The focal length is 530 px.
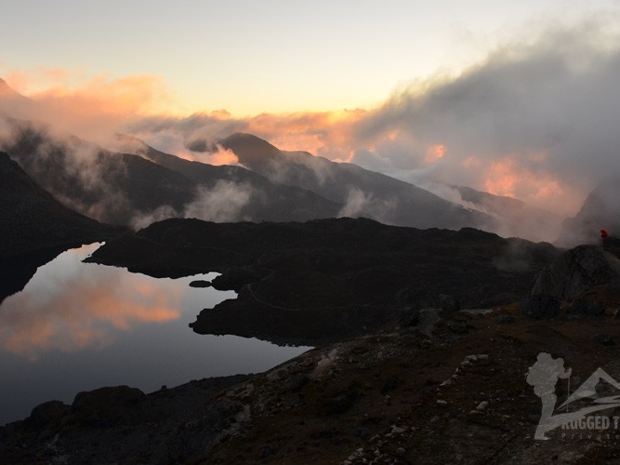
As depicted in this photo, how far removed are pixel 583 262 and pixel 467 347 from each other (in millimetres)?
29028

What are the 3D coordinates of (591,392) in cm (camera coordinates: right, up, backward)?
(2151, -1225, -4005)

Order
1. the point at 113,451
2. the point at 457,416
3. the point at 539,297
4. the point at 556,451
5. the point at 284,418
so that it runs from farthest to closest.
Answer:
the point at 113,451
the point at 539,297
the point at 284,418
the point at 457,416
the point at 556,451

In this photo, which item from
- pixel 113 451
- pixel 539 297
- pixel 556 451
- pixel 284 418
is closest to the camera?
pixel 556 451

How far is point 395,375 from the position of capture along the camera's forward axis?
5064cm

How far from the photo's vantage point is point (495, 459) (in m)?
34.2

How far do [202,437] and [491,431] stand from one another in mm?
28536

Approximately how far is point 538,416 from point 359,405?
15416mm

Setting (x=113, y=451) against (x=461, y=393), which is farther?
(x=113, y=451)

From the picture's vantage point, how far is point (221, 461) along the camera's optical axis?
149 ft

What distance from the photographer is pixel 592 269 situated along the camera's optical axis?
68.5 m

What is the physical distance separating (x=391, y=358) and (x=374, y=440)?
15.5m

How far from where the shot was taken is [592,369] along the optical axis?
4390cm

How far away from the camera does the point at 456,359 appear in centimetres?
5044

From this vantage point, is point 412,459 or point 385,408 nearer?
point 412,459

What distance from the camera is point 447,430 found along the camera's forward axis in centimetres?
3877

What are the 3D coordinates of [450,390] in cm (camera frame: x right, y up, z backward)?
(1180, -1323, -4422)

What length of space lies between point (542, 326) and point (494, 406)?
1672cm

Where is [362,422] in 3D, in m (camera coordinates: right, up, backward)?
(4.34, -15.80, -43.85)

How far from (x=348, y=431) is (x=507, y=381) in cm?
1412

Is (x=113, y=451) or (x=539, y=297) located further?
(x=113, y=451)

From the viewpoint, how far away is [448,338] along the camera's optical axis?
55865 mm

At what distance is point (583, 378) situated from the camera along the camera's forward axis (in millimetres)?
42761
